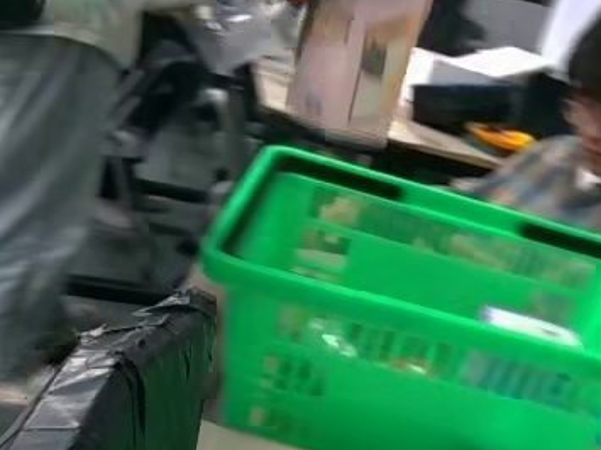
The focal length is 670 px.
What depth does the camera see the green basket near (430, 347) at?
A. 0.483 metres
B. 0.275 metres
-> A. 0.483 metres
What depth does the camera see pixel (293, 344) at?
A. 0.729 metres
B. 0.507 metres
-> B. 0.507 metres
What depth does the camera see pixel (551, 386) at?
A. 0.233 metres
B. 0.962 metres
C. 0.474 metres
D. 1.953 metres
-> C. 0.474 metres
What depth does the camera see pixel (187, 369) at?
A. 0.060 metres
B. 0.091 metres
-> B. 0.091 metres
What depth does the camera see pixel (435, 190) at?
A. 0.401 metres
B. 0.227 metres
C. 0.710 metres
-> C. 0.710 metres
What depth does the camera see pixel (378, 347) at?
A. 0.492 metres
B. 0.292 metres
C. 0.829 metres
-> A. 0.492 metres
